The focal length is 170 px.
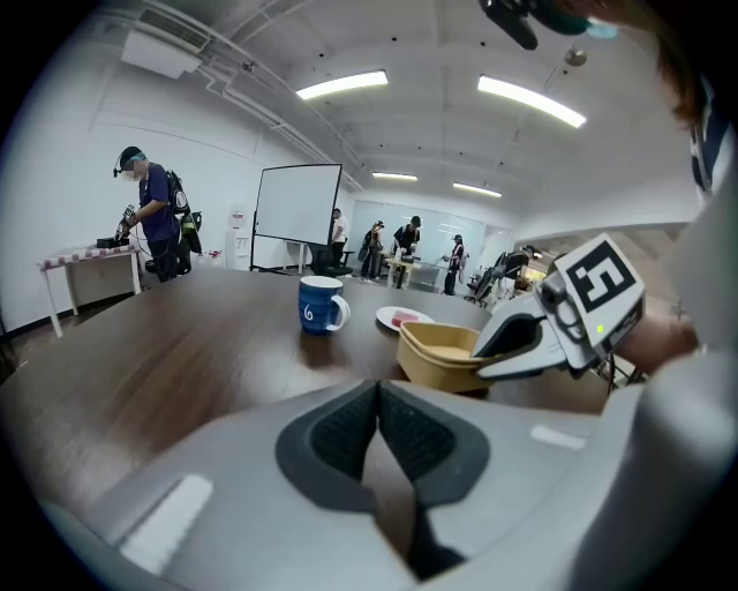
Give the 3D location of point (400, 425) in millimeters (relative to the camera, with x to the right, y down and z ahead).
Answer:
(16, 70, 80)

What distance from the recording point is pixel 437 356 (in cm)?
18.1

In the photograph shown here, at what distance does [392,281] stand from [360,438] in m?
3.744

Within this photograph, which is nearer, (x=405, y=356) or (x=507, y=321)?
(x=507, y=321)

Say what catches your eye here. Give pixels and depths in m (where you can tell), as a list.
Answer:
- mug (319, 306): 0.277 m
- container (444, 352)

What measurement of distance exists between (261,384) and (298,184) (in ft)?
7.869

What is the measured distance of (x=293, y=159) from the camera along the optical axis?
3.438 meters

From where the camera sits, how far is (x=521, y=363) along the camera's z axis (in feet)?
0.469

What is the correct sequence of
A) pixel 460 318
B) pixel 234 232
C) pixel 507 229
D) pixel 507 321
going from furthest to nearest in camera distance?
pixel 507 229 > pixel 234 232 > pixel 460 318 > pixel 507 321

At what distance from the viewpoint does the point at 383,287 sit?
0.745 meters

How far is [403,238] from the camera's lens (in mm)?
3761

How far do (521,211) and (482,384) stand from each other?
21.414ft

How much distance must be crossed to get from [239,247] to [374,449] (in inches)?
148.29

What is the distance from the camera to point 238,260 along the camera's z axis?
2.788m

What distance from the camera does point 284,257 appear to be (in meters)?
4.032

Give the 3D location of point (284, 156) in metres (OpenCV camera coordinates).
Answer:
(-2.016, -3.208, 3.150)

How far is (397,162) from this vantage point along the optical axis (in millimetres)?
4613

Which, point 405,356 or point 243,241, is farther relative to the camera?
point 243,241
